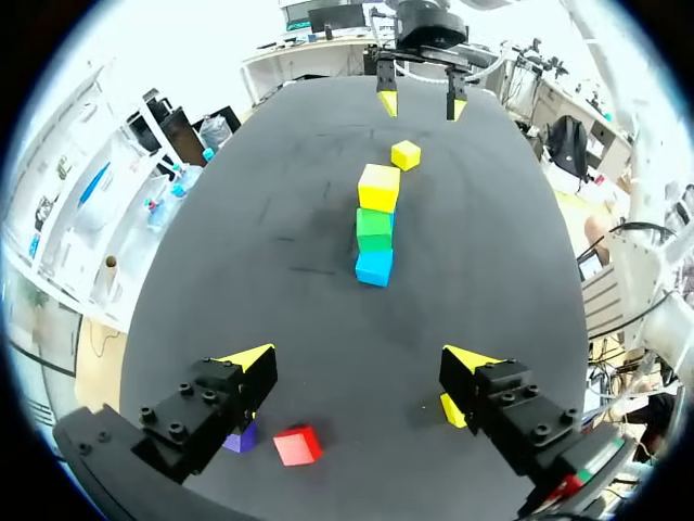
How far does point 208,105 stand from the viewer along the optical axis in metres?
1.58

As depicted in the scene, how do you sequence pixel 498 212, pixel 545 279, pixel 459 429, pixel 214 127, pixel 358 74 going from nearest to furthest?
pixel 459 429
pixel 545 279
pixel 498 212
pixel 214 127
pixel 358 74

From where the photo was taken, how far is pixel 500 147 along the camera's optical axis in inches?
13.23

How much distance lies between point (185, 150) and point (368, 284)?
1.91 meters

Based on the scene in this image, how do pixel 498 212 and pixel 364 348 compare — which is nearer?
pixel 364 348

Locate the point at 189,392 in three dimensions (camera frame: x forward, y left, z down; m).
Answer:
(0.053, 0.058, 0.044)

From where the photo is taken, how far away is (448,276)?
0.761 feet

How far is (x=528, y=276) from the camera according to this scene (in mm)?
222

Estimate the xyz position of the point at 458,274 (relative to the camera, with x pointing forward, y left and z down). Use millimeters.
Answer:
(232, -110, 10)

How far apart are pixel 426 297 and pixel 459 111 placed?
26.6cm

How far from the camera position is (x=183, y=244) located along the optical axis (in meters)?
0.29

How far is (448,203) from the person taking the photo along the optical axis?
0.28 metres

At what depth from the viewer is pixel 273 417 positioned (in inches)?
7.05

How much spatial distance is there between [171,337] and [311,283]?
215mm

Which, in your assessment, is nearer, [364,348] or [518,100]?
[364,348]

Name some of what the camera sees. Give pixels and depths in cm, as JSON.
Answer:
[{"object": "purple cube", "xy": [241, 440], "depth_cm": 14.4}, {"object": "red cube", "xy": [296, 446], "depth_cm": 14.2}]

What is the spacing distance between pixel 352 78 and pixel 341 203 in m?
0.56

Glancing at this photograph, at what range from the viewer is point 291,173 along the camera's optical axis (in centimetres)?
32.8
